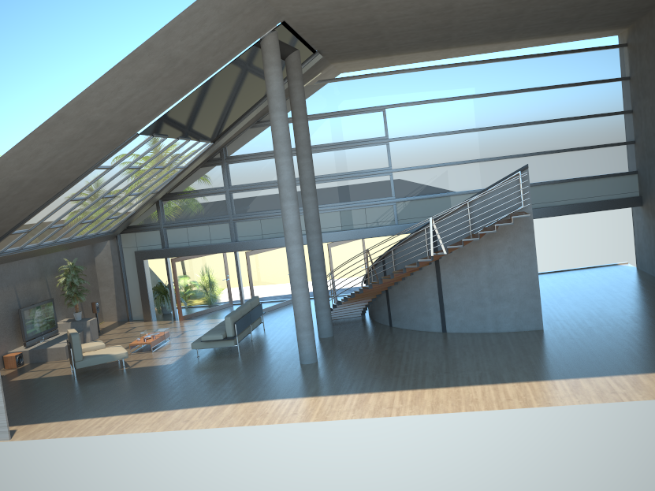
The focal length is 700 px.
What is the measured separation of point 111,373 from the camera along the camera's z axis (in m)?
16.1

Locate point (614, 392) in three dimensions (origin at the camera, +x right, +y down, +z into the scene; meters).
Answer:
(4.46, 2.29, 10.82)

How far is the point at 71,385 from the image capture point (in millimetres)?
15402

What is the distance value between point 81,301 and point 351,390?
11.3m

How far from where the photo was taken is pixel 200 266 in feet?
73.9

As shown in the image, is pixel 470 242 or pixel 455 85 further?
pixel 455 85

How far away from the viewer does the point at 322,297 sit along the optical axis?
17000 mm

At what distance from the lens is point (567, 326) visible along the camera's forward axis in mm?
15302

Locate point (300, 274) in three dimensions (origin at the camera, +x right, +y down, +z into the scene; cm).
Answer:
(-56, 61, 1464)

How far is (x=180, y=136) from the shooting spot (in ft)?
55.8

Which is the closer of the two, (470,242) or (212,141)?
(470,242)

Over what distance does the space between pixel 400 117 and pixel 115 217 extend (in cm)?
882

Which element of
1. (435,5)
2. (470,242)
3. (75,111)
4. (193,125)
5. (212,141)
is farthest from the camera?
(212,141)

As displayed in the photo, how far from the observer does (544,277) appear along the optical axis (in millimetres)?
21894

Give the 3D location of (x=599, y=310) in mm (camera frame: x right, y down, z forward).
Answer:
(6416, 1543, 16411)

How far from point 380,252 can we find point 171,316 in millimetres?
13931

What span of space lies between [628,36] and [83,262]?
17889 millimetres

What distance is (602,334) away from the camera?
14.3 metres

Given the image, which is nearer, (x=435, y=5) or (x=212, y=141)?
(x=435, y=5)

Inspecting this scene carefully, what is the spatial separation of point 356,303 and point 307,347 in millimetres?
3137

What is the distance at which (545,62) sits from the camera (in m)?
20.2

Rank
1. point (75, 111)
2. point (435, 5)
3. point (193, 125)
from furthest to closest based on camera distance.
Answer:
point (193, 125) > point (435, 5) > point (75, 111)

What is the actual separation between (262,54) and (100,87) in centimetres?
392
